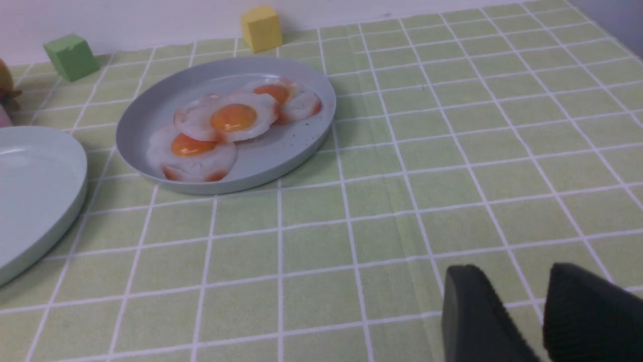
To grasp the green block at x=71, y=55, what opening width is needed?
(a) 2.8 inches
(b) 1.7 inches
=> (b) 1.7 inches
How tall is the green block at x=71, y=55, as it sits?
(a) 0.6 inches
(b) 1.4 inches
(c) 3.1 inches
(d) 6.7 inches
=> (b) 1.4 inches
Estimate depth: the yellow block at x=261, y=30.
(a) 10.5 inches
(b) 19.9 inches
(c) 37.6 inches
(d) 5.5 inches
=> (b) 19.9 inches
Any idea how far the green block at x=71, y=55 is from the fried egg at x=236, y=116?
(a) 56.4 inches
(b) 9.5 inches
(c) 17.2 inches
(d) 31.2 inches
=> (b) 9.5 inches
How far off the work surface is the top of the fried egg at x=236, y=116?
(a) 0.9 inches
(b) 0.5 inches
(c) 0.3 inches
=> (a) 0.9 inches
